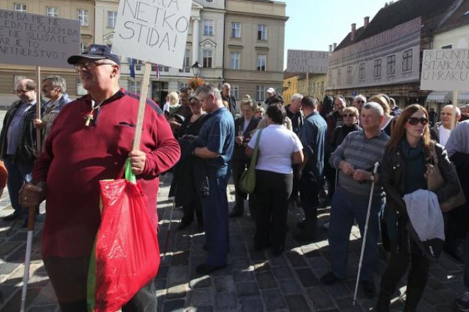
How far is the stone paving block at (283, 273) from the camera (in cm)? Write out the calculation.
Endpoints: (273, 273), (292, 273)
True size ≈ 19.3 cm
Size in pixels = 292 − 273 = 19 px
Focal length ≈ 330 px
Distance = focal length × true size ÷ size in pixels = 330 × 19.3 ÷ 19 = 335.2 cm
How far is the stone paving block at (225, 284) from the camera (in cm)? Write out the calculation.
Endpoints: (214, 283), (234, 283)
True size ≈ 18.7 cm
Size in pixels = 234 − 214 = 20 px
Distance = focal length × true size ÷ size in pixels = 330 × 18.7 ÷ 20 = 308.6 cm
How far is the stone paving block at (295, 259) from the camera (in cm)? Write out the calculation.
Endpoints: (285, 253), (307, 265)
True size ≈ 28.7 cm
Size in pixels = √((307 − 285)² + (265 − 253)²) = 25 px
Distance = focal length × true size ÷ size in pixels = 330 × 28.7 ÷ 25 = 378.8 cm
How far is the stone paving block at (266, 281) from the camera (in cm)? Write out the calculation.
Endpoints: (257, 282), (276, 282)
True size ≈ 18.6 cm
Size in pixels = 276 − 257 = 19 px
Distance = focal length × true size ÷ size in pixels = 330 × 18.6 ÷ 19 = 323.1 cm
